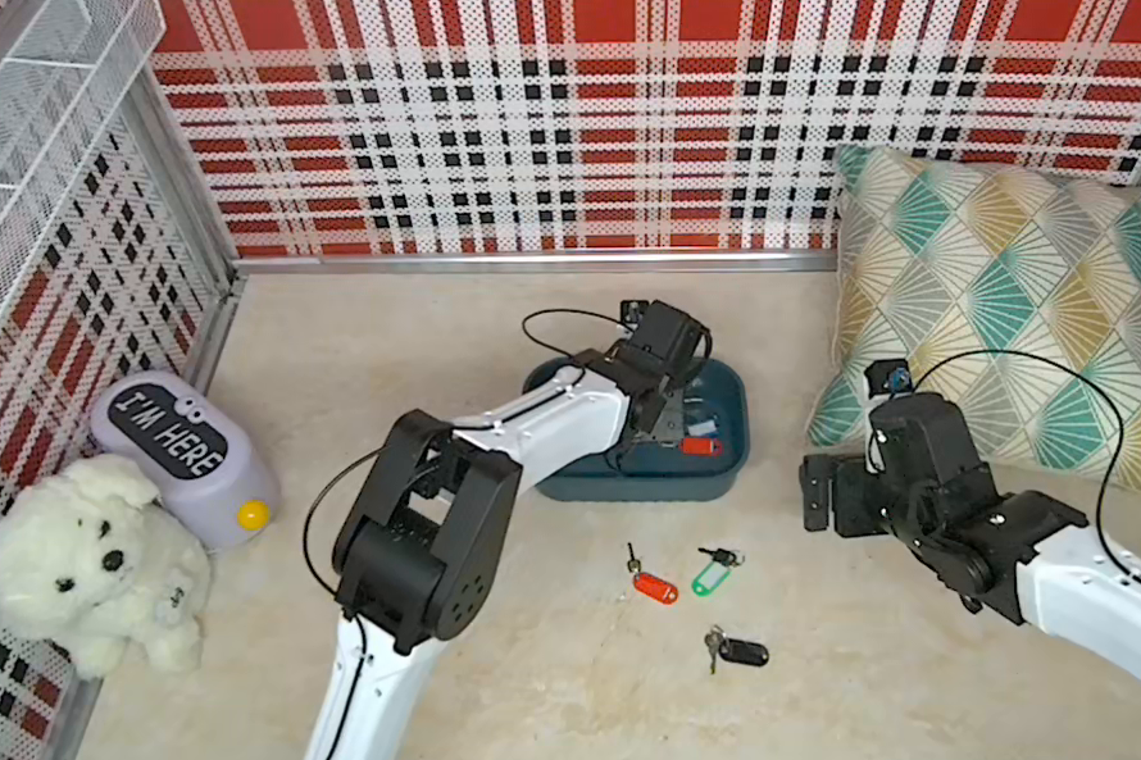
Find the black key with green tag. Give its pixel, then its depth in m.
(712, 576), 0.957 m
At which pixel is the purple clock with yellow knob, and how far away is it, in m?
(196, 460), 0.922 m
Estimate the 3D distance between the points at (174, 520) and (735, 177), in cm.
75.8
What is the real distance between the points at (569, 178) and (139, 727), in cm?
76.3
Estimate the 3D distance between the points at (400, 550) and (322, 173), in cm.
72.1
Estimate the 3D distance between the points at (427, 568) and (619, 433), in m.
0.230
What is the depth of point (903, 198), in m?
1.083
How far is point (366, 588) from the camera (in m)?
0.610
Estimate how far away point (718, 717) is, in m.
0.869
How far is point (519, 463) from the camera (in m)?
0.627
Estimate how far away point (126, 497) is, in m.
0.819
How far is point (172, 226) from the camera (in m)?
1.170
